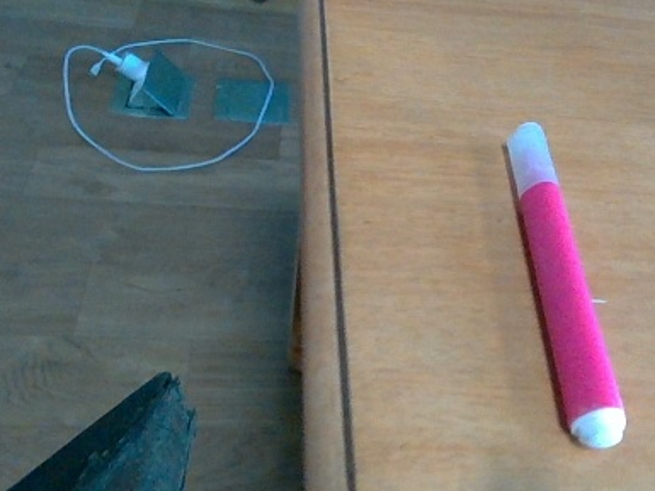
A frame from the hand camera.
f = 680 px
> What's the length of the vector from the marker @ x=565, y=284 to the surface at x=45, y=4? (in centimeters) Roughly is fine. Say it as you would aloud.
one hundred twenty-two centimetres
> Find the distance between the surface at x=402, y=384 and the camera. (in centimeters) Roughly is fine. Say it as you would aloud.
nineteen centimetres
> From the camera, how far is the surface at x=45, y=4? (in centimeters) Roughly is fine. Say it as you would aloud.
one hundred twenty-one centimetres
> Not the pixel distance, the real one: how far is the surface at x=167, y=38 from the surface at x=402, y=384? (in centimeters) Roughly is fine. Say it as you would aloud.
one hundred eleven centimetres
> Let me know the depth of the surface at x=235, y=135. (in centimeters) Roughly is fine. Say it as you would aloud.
one hundred four centimetres
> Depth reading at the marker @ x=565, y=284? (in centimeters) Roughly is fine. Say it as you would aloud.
twenty centimetres
